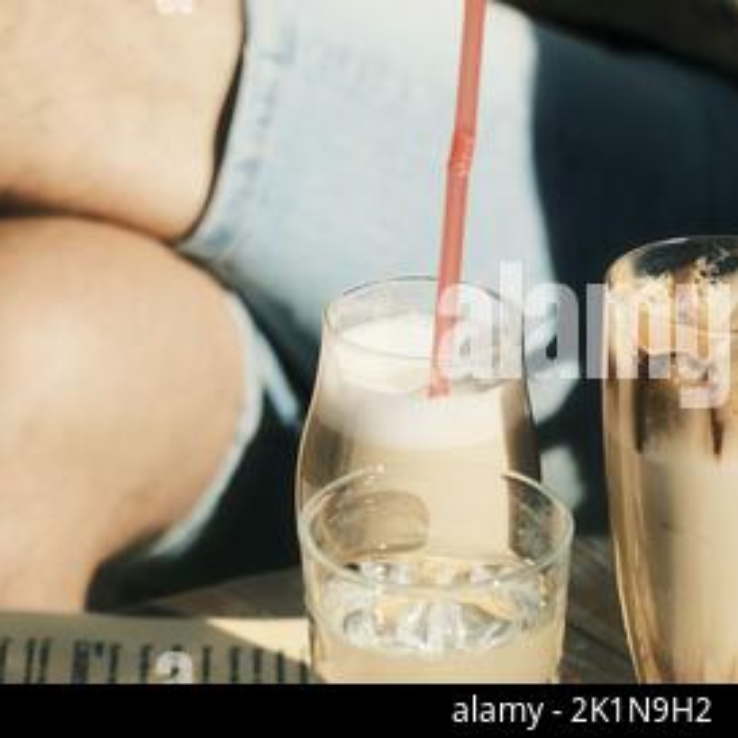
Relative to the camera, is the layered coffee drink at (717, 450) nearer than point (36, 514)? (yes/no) yes
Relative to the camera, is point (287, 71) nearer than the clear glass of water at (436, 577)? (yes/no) no
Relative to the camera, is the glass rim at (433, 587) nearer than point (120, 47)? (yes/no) yes
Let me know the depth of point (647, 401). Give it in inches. about 37.3 inches
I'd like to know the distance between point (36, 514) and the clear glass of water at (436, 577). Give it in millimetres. about 364 millimetres
